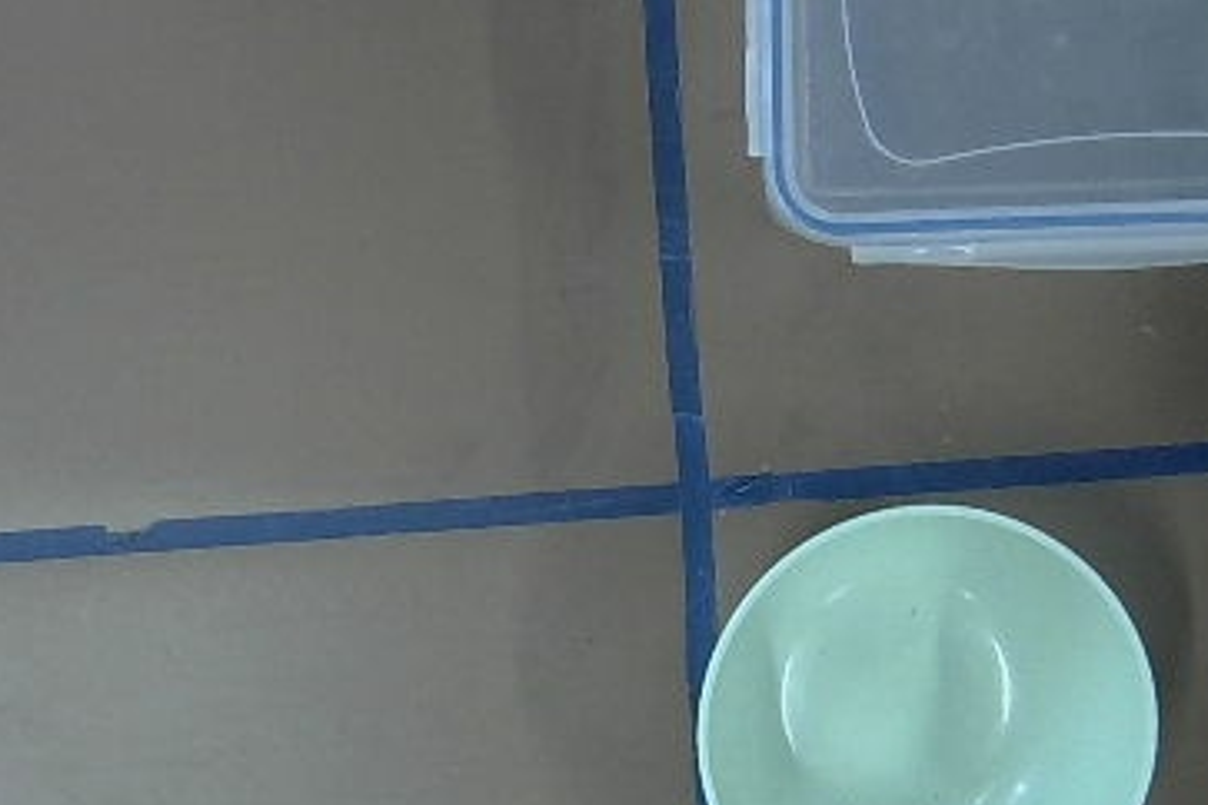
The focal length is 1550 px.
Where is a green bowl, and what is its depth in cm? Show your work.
Pixel: (933, 696)
Edges: (700, 731), (1156, 731)
Apparent span = 1156 − 700 = 456 px
Physical span ≈ 13.2 cm
Depth = focal length × physical span / apparent span = 1550 × 13.2 / 456 = 44.9 cm
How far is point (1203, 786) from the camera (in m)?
0.506
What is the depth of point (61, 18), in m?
0.479
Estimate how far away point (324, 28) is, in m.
0.479
